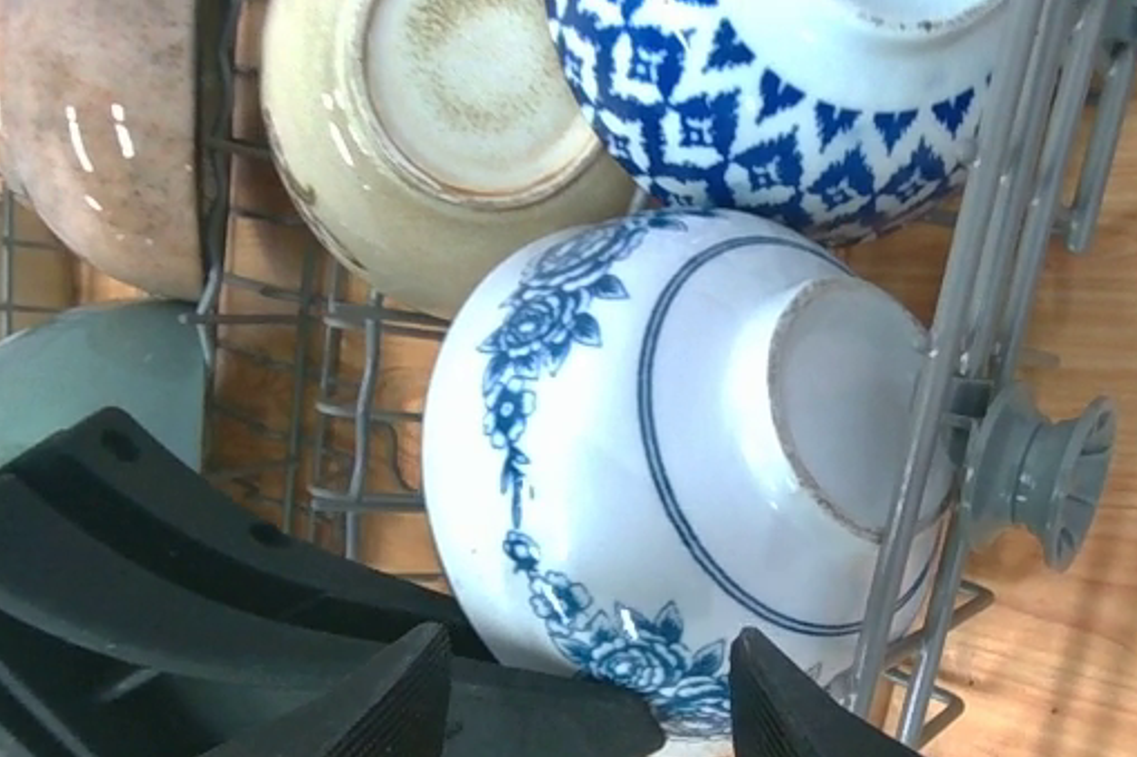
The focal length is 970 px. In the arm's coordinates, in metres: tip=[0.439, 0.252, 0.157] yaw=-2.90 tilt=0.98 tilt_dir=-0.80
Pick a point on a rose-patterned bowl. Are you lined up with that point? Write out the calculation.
Rose-patterned bowl: at (677, 374)
Spot straight below the gripper: (905, 567)
Error right in the image ≈ 0.003 m
Error up in the image ≈ 0.044 m
Image right, in the arm's axes = (cos(yaw), sin(yaw)) = (cos(-2.90), sin(-2.90)) = (-0.971, -0.239)
Image up, in the arm's axes = (-sin(yaw), cos(yaw)) = (0.239, -0.971)
Move = error right × image right + error up × image up = 0.003 × (-0.971, -0.239) + 0.044 × (0.239, -0.971) = (0.008, -0.043) m
Goal = tip + move = (0.439, 0.252) + (0.008, -0.043) = (0.447, 0.209) m
Length of the move = √(0.008² + (-0.043)²) = 0.044 m
Lined up (within 0.02 m)? 0.044 ≥ 0.02, so no
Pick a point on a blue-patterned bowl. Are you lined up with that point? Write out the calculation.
Blue-patterned bowl: at (782, 101)
Spot straight below the gripper: (905, 567)
Error right in the image ≈ 0.010 m, after correcting for the viewing angle (in raw pixels, the point is left of the landing spot)
Error up in the image ≈ 0.092 m
Image right, in the arm's axes = (cos(yaw), sin(yaw)) = (cos(-2.90), sin(-2.90)) = (-0.971, -0.239)
Image up, in the arm's axes = (-sin(yaw), cos(yaw)) = (0.239, -0.971)
Move = error right × image right + error up × image up = 0.010 × (-0.971, -0.239) + 0.092 × (0.239, -0.971) = (0.012, -0.092) m
Goal = tip + move = (0.439, 0.252) + (0.012, -0.092) = (0.451, 0.160) m
Length of the move = √(0.012² + (-0.092)²) = 0.093 m
Lined up (within 0.02 m)? 0.093 ≥ 0.02, so no
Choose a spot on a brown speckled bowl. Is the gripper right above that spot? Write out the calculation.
Brown speckled bowl: at (99, 54)
Spot straight below the gripper: (905, 567)
Error right in the image ≈ -0.201 m
Error up in the image ≈ 0.145 m
Image right, in the arm's axes = (cos(yaw), sin(yaw)) = (cos(-2.90), sin(-2.90)) = (-0.971, -0.239)
Image up, in the arm's axes = (-sin(yaw), cos(yaw)) = (0.239, -0.971)
Move = error right × image right + error up × image up = -0.201 × (-0.971, -0.239) + 0.145 × (0.239, -0.971) = (0.230, -0.093) m
Goal = tip + move = (0.439, 0.252) + (0.230, -0.093) = (0.669, 0.159) m
Length of the move = √(0.230² + (-0.093)²) = 0.248 m
Lined up (within 0.02 m)? 0.248 ≥ 0.02, so no
